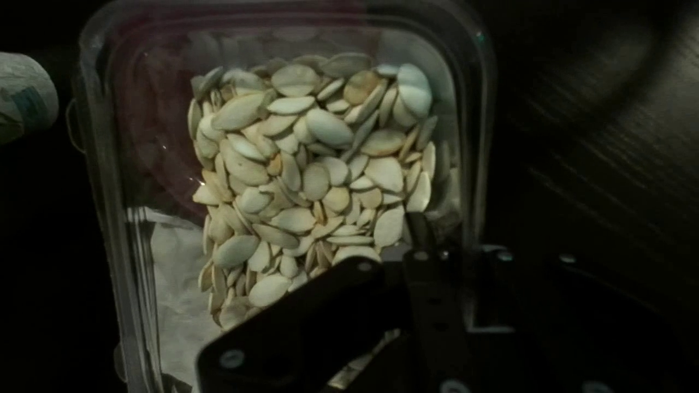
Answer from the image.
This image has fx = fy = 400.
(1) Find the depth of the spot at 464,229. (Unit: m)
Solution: 0.150 m
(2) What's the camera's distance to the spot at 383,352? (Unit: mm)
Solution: 90 mm
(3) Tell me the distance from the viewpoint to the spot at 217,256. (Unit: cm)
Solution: 17.8 cm
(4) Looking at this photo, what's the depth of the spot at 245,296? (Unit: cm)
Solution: 18.4 cm
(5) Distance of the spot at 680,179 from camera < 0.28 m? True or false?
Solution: true
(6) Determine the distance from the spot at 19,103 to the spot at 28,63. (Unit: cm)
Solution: 3.6 cm
